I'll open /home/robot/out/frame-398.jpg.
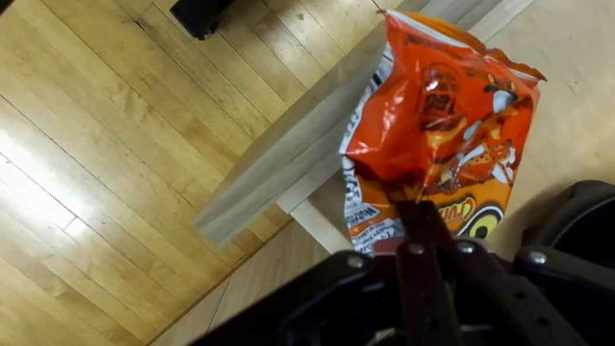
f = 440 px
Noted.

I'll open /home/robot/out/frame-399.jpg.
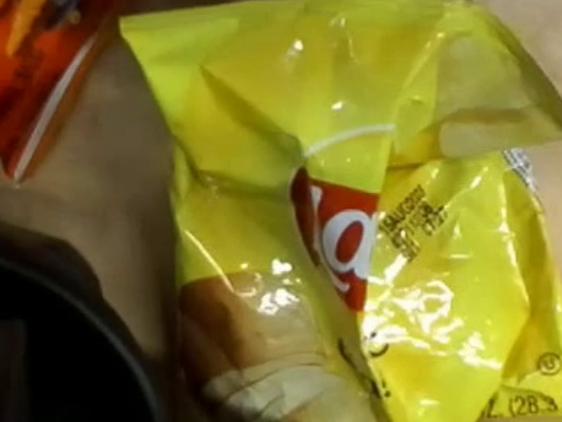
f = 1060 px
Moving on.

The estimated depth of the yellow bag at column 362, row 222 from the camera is 0.268m.
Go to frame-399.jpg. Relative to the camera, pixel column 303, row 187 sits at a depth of 0.264m.
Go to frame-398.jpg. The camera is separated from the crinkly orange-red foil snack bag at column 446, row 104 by 0.141m.
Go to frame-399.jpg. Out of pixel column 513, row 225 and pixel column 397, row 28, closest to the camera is pixel column 397, row 28.
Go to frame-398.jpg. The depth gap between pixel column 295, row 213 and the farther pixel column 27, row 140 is 0.875m.
